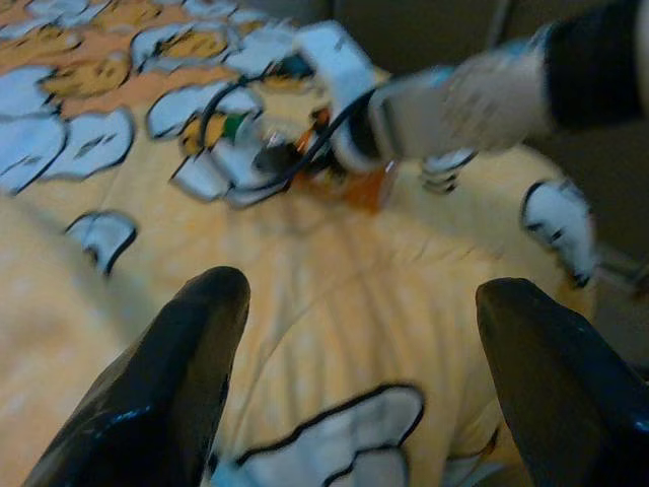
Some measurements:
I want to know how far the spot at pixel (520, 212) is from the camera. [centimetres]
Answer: About 37.9 cm
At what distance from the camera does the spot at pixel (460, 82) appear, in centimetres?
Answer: About 23.3 cm
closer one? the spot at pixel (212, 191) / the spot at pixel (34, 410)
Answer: The spot at pixel (34, 410)
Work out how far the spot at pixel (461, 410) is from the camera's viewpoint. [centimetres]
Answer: About 31.0 cm
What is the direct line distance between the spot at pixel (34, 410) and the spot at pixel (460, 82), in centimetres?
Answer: About 27.7 cm
